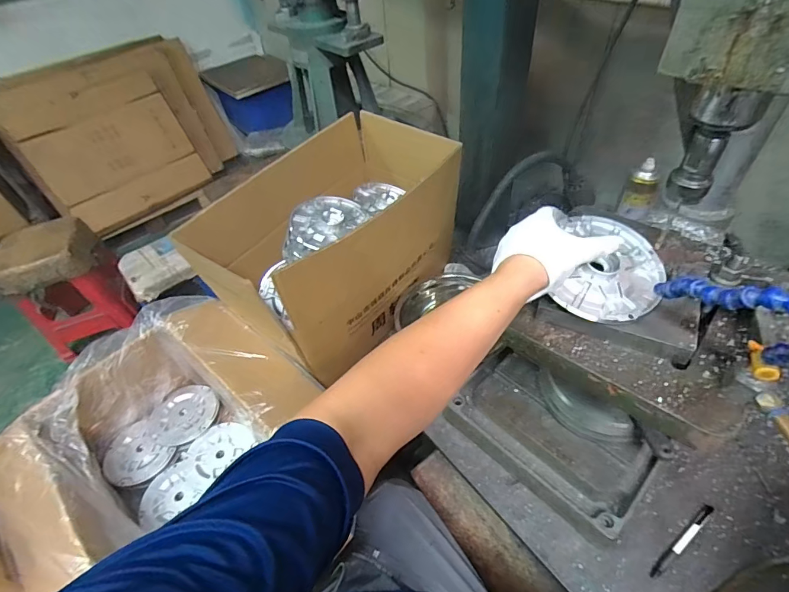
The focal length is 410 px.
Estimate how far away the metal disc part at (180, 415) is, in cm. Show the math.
Edges: (155, 439), (214, 391)
Physical span ≈ 16.0 cm
Span in the image = √((214 - 155)² + (439 - 391)²) = 76 px
Distance = focal length × physical span / span in the image = 410 × 16.0 / 76 = 86.3 cm
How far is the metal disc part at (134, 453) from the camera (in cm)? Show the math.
Edges: (103, 474), (151, 426)
Physical span ≈ 13.5 cm
Span in the image = √((151 - 103)² + (474 - 426)²) = 68 px
Distance = focal length × physical span / span in the image = 410 × 13.5 / 68 = 81.4 cm
